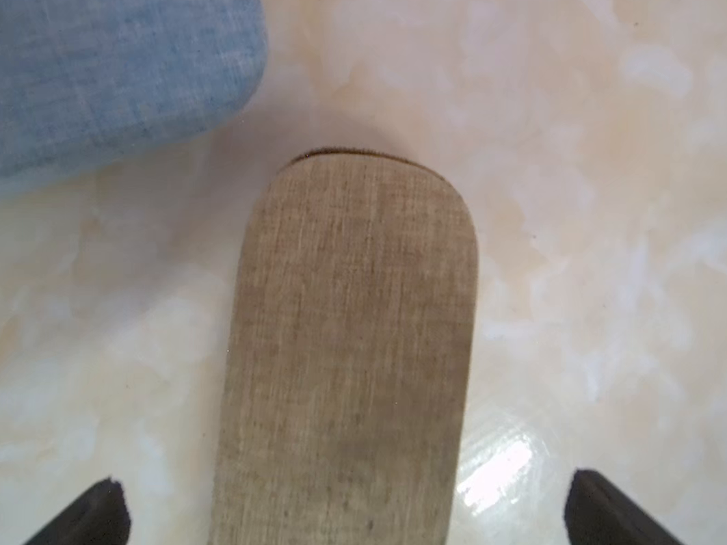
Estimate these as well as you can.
What's the length of the vector from the spot at [76, 240] to the spot at [539, 426] (millimetres)? 160
Depth estimate for the spot at [466, 22], please. Give it in millimetres. 150
Please tell me the depth of the spot at [539, 426] as seen from the camera. Give it in millimetres. 161
Quick one: the spot at [664, 390] nearer the lens than the spot at [237, 446]? (Y/N) N
Which is the more distant of the spot at [258, 342] and the spot at [615, 444]? spot at [615, 444]
If you measured straight from the spot at [237, 446] to the spot at [258, 342] with a ruler, what would you get (millimetres)? 24
